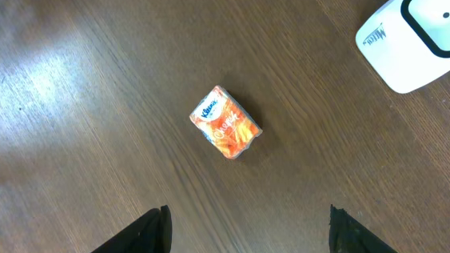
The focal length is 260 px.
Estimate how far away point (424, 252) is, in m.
0.294
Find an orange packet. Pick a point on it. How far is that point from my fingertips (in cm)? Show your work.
Where the fingertips would meet: pixel (242, 225), depth ≈ 9.5 cm
Orange packet: pixel (226, 125), depth ≈ 30.2 cm
Ahead = object depth - fingertip depth = 30.2 - 9.5 = 20.7 cm
Right of the fingertips ≈ -1.9 cm
Down from the fingertips ≈ -4.0 cm
Straight-line distance = √(ahead² + right² + down²) = √(20.7² + (-1.9)² + (-4.0)²) = 21.2 cm
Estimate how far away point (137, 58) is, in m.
0.345
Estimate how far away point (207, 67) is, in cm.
33.3
